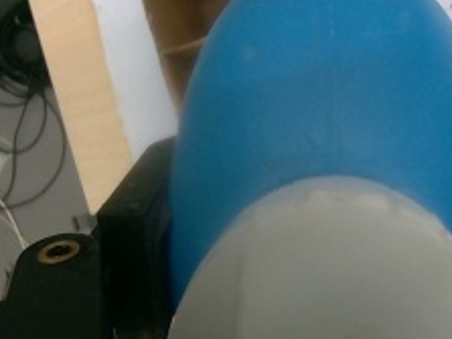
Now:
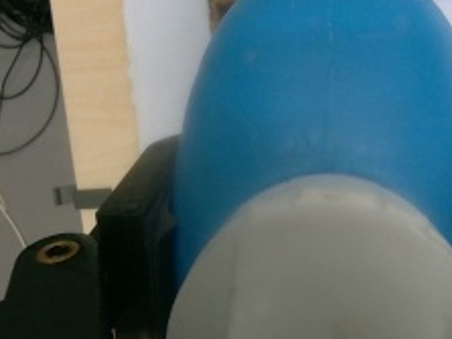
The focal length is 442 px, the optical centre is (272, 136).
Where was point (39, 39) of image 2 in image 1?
[41, 94]
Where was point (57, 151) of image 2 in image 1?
[72, 193]
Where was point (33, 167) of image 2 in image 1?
[52, 211]
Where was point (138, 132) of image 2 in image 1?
[133, 159]
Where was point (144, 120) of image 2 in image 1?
[136, 148]
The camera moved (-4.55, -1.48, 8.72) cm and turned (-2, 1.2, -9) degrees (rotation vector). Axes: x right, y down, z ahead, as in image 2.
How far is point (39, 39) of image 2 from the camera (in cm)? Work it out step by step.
Same point in image 1: (41, 94)
Lens distortion: small
Corrected for the turn = (41, 94) rotated by (2, -1.2, 9) degrees = (39, 41)
Disparity in y = 41 - 39 = 2 px, too small to triangulate
Estimated depth ≈ 114.4 cm
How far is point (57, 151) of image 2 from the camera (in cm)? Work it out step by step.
Same point in image 1: (72, 193)
Lens distortion: small
Corrected for the turn = (72, 193) rotated by (2, -1.2, 9) degrees = (56, 145)
Disparity in y = 145 - 151 = -6 px, too small to triangulate
Estimated depth ≈ 118.2 cm
